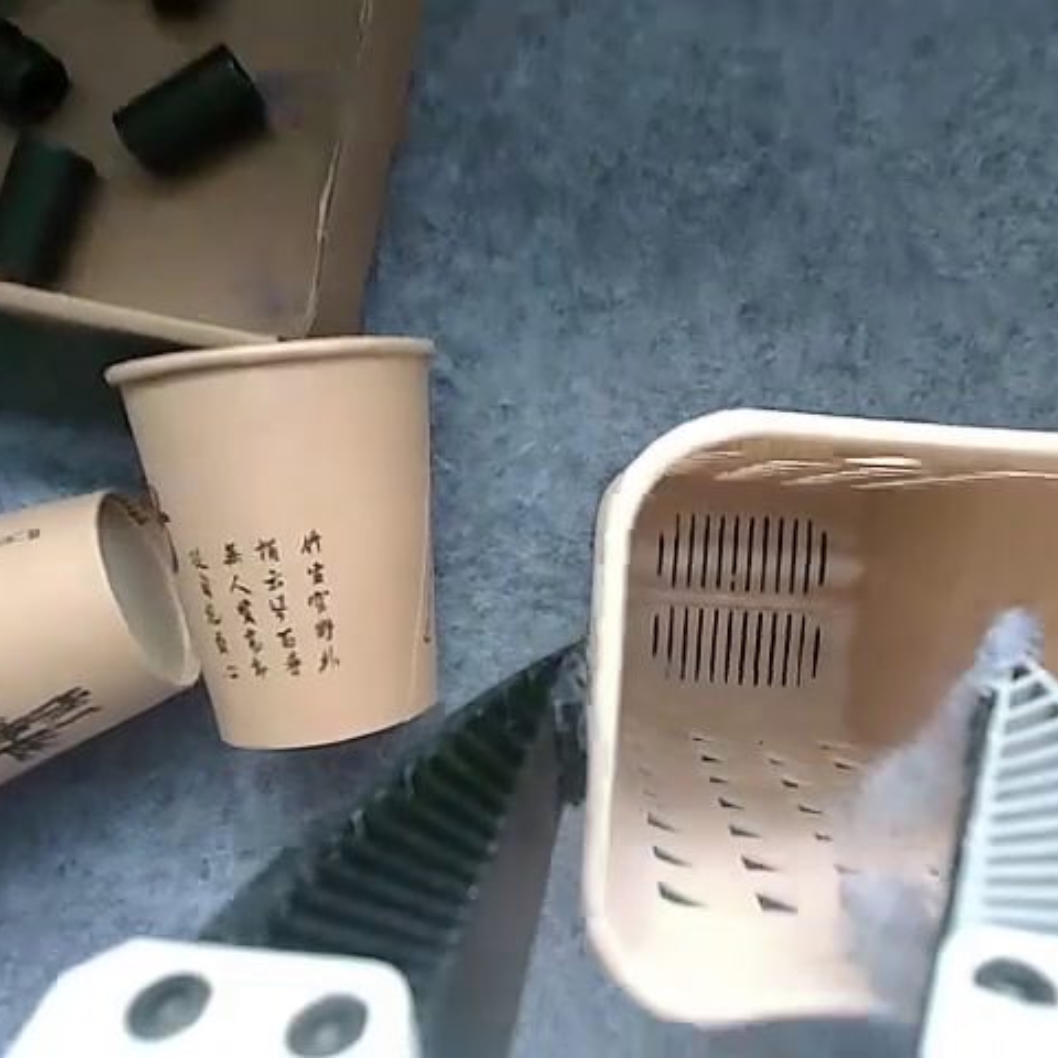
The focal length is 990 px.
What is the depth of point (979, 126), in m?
0.283
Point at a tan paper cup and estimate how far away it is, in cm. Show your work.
Position in the image: (285, 452)
Endpoints: (268, 346), (306, 743)
Span in the image = √((306 − 268)² + (743 − 346)²) = 399 px
Actual span ≈ 8.8 cm
Distance = focal length × actual span ÷ span in the image = 990 × 8.8 ÷ 399 = 21.8 cm
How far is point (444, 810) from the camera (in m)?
0.102
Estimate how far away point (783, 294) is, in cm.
28.2
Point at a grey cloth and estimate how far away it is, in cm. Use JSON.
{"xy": [957, 210], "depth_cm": 28.3}
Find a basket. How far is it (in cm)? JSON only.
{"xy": [805, 574], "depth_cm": 26.9}
